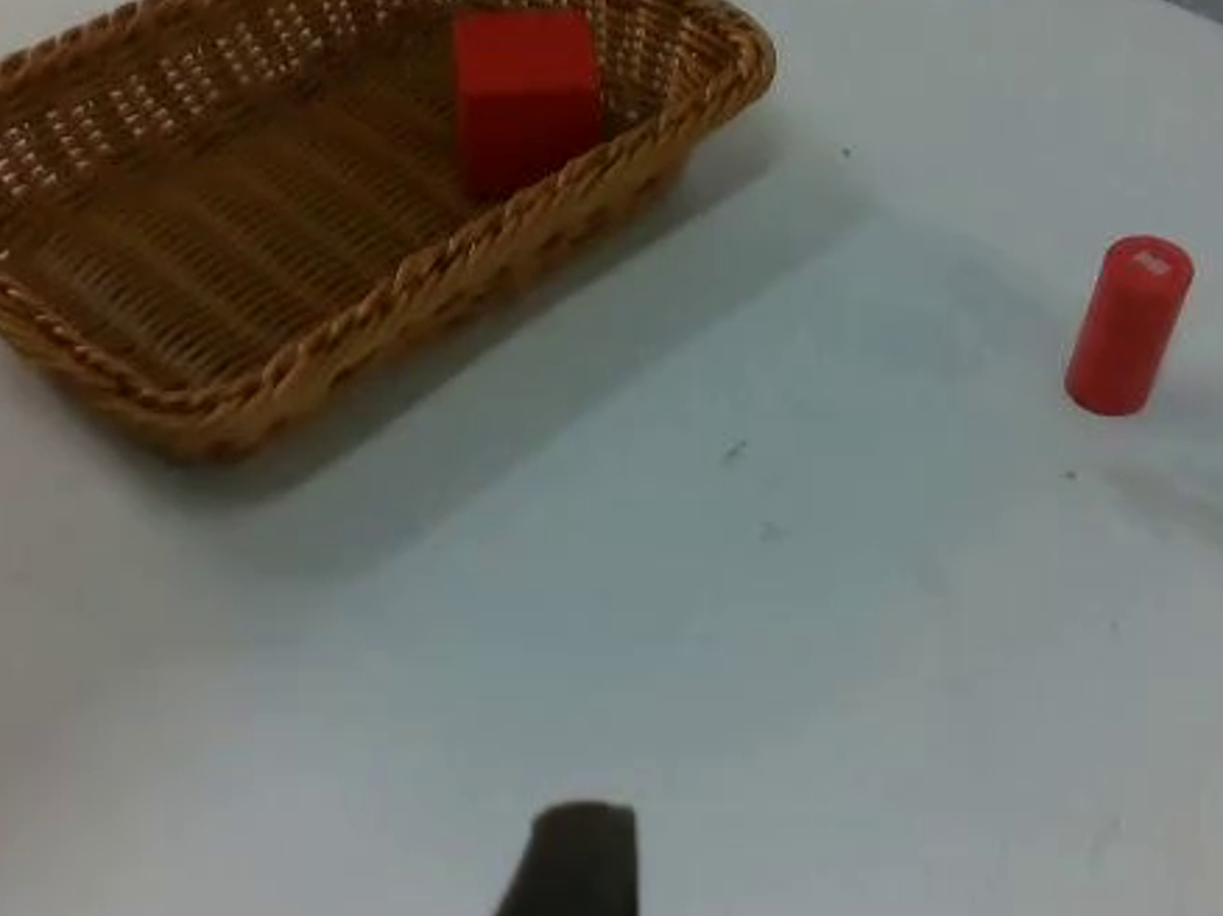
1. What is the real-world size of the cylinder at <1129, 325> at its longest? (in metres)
Probably 0.065 metres.
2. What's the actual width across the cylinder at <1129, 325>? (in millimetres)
Best guess: 28 millimetres.
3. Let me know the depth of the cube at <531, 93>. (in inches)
The camera is 23.7 inches from the cube at <531, 93>.
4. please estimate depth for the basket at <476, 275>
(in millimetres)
That's 563 millimetres.
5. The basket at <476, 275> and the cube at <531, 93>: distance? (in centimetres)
Close to 8.1 centimetres.
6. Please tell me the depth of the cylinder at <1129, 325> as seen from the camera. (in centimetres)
56.2 centimetres, roughly.
